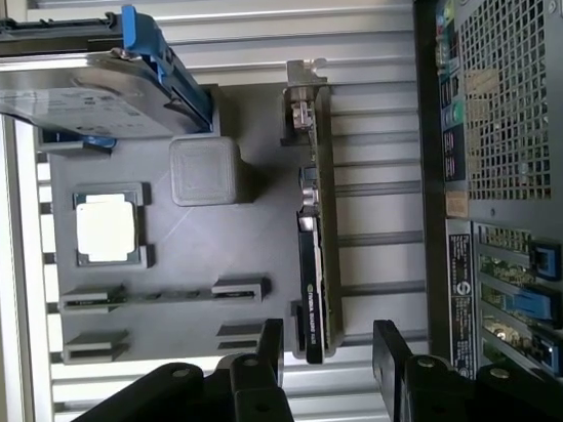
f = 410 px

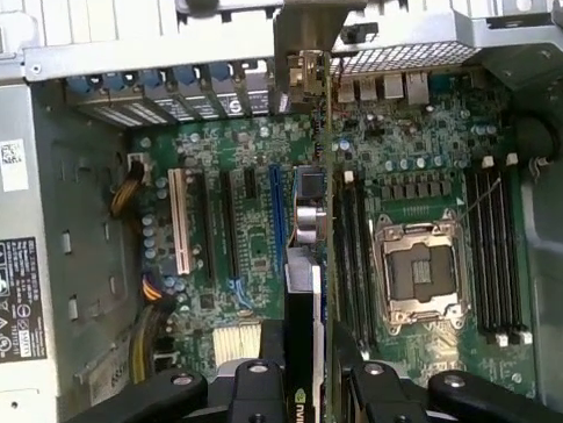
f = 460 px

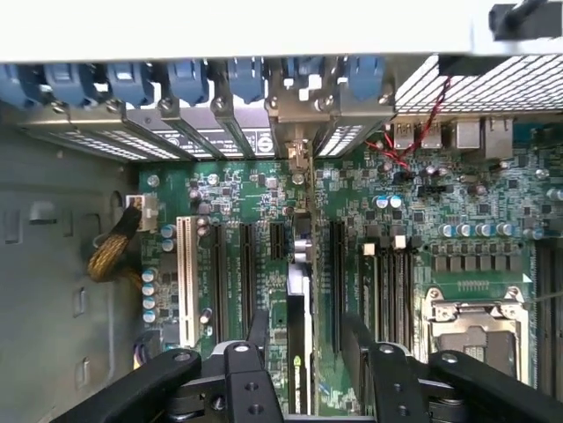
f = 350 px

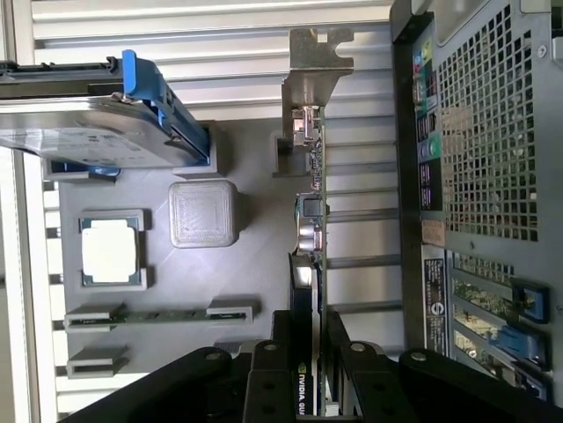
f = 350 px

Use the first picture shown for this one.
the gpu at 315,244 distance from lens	236 mm.
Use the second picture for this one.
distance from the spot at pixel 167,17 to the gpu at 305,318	343 mm.
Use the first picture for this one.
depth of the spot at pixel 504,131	203 mm.
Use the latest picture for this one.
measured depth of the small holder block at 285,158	283 mm.
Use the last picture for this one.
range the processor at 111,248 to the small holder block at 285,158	156 mm.
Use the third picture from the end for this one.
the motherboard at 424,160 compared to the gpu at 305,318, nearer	The gpu.
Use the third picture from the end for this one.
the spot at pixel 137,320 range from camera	308 mm.
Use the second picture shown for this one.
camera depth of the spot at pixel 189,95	282 mm.
